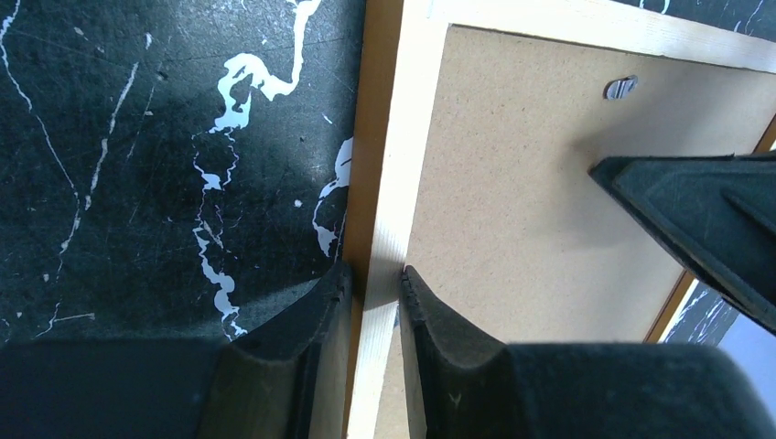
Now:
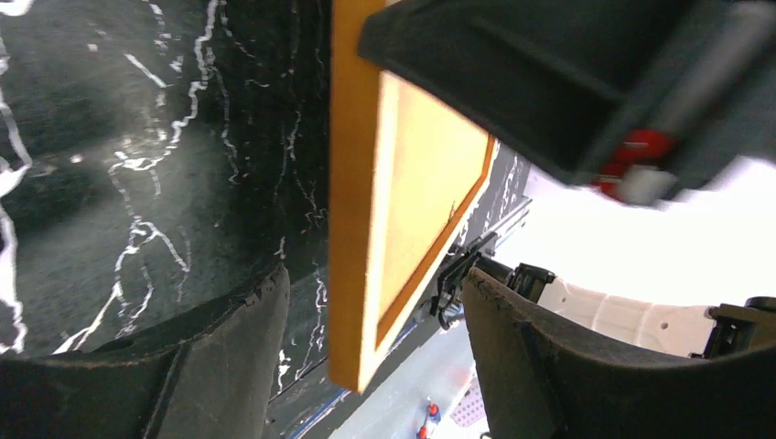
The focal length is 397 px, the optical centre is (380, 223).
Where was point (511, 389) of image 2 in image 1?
on the gripper
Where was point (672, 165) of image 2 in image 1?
moved
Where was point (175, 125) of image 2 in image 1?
out of view
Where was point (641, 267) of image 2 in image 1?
out of view
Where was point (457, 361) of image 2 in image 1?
out of view
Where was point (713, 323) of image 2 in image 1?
out of view
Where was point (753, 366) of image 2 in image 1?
on the gripper
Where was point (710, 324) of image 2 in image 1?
out of view
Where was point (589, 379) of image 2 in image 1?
on the gripper
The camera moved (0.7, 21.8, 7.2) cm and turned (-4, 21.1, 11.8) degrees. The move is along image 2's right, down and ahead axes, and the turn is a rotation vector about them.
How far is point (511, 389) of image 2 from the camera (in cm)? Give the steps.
Match in image 1: it moves with the camera, so can't triangulate
Depth by eye: about 9.2 cm
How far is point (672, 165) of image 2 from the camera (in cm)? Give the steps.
Match in image 1: it moved, so can't triangulate
Depth by eye: about 9.1 cm
